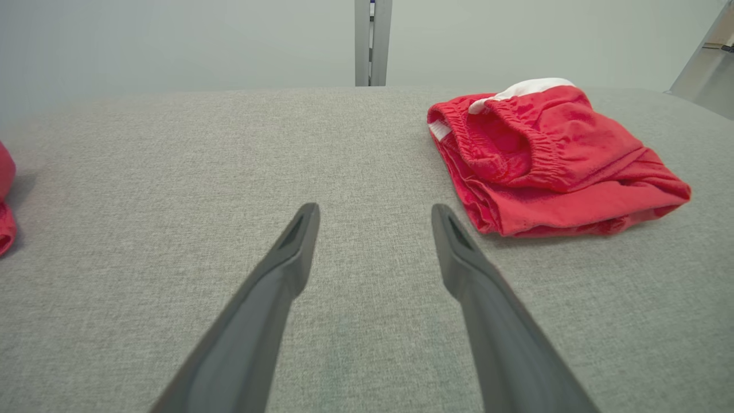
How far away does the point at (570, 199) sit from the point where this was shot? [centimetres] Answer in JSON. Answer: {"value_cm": 17.8}
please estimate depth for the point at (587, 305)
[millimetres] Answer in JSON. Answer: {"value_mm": 157}
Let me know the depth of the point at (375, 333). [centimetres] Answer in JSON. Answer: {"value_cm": 14.3}
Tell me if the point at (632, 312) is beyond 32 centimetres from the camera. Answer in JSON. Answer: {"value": false}
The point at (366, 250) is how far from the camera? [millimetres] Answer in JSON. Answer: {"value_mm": 175}
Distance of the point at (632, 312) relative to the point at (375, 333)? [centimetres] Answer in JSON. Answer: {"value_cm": 15.0}
